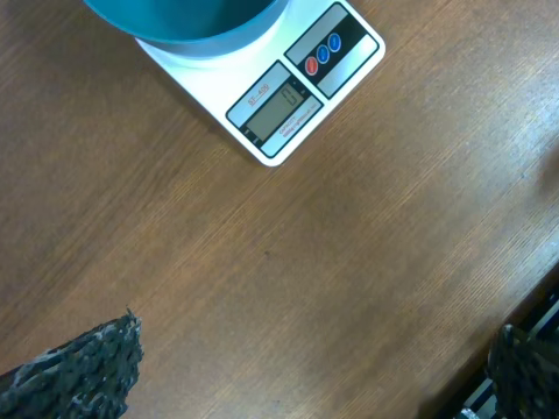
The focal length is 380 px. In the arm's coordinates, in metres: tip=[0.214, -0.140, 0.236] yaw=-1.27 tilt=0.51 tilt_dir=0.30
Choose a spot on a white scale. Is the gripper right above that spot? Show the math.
White scale: at (273, 86)
Where the gripper would land: (320, 262)
Offset right in the image ≈ -0.043 m
Offset up in the image ≈ 0.153 m
Image right, in the arm's axes = (cos(yaw), sin(yaw)) = (cos(-1.27), sin(-1.27)) = (0.296, -0.955)
Image up, in the arm's axes = (-sin(yaw), cos(yaw)) = (0.955, 0.296)
Move = offset right × image right + offset up × image up = -0.043 × (0.296, -0.955) + 0.153 × (0.955, 0.296) = (0.133, 0.086) m
New position = tip + move = (0.214, -0.140) + (0.133, 0.086) = (0.347, -0.054) m
Distance to move = √(0.133² + 0.086²) = 0.158 m
Lined up (within 0.02 m)? 0.158 ≥ 0.02, so no
